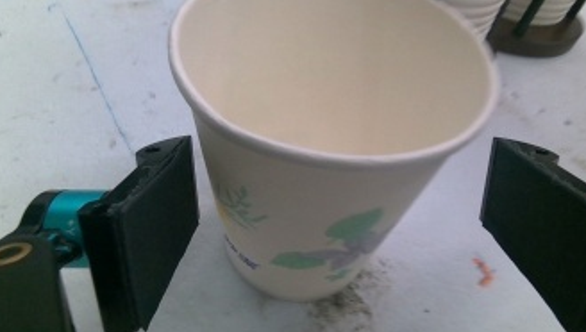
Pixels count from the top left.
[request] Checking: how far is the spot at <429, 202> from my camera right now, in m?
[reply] 0.158 m, roughly.
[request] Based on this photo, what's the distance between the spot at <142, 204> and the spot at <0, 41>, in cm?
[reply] ~18.7 cm
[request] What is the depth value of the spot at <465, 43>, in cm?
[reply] Depth: 9.8 cm.
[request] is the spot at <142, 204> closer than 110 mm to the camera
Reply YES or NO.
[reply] YES.
